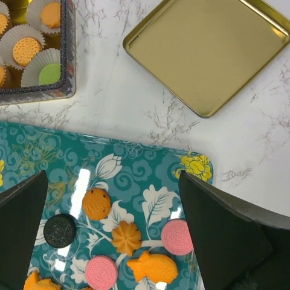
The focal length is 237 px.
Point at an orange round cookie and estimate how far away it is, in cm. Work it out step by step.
Position in the image: (97, 203)
Endpoints: (97, 188), (97, 220)
Span in the image = 220 - 188 = 32 px
True span ≈ 4.4 cm
Distance from the camera = focal length · true span / span in the image = 237 · 4.4 / 32 = 32.6 cm
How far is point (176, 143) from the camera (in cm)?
33.0
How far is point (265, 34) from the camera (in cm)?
32.6
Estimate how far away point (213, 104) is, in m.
0.33
